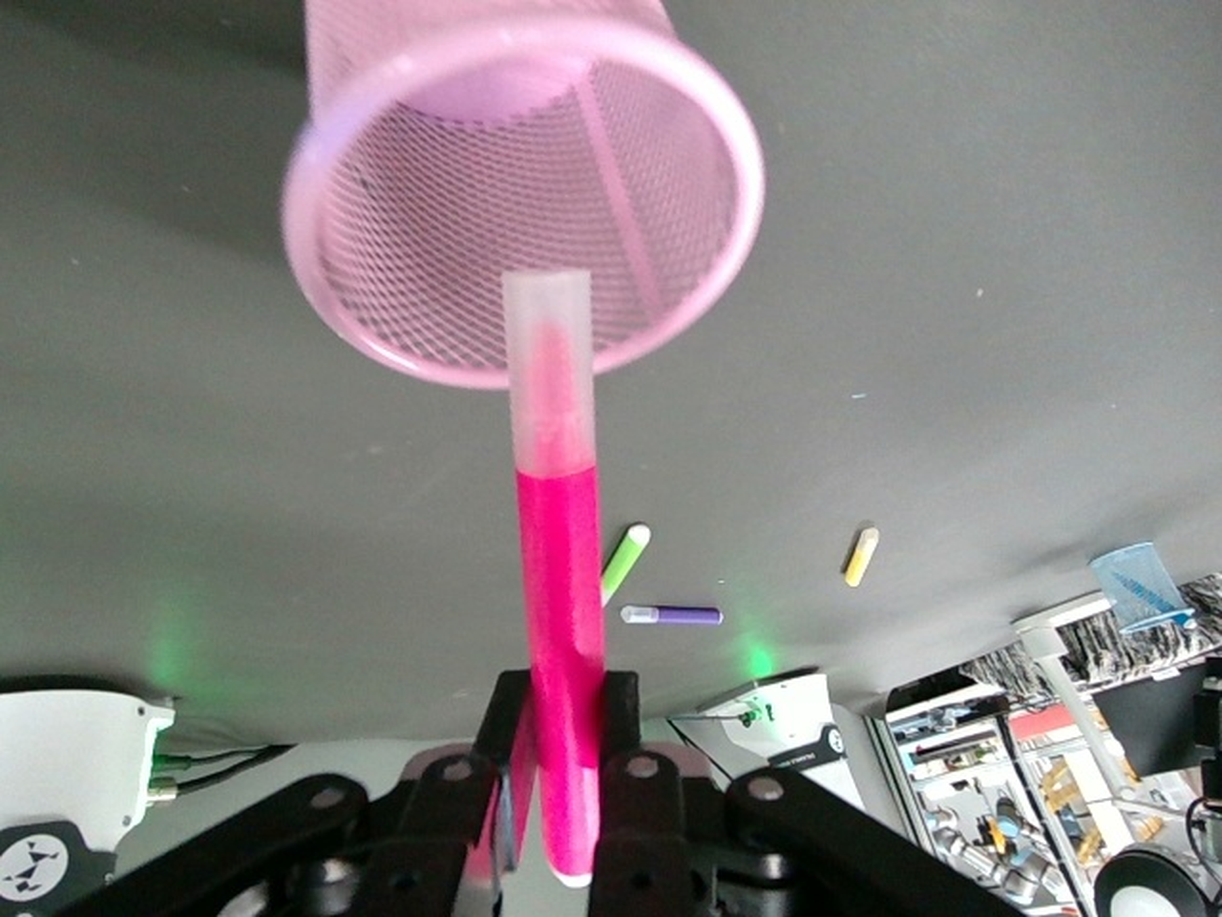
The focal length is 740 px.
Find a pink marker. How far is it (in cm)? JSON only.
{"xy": [556, 574], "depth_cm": 13.2}
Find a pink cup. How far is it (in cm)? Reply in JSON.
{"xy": [440, 211], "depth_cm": 19.3}
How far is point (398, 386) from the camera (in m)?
0.32
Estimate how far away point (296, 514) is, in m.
0.40
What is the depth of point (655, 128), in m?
0.17
